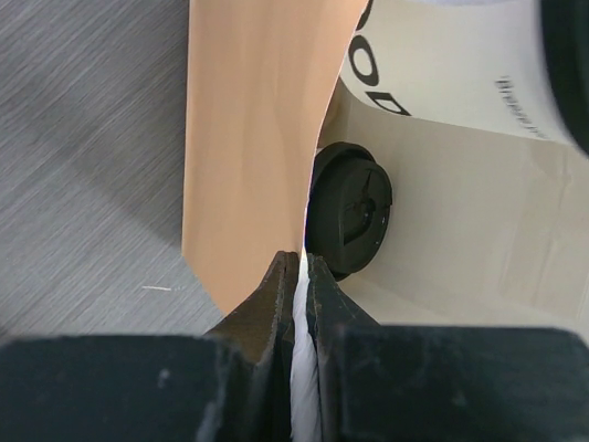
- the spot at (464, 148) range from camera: 24 centimeters
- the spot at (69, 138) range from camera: 33 centimeters
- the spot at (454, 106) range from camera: 13 centimeters
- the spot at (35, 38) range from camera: 30 centimeters
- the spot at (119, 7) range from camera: 32 centimeters
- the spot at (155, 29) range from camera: 33 centimeters
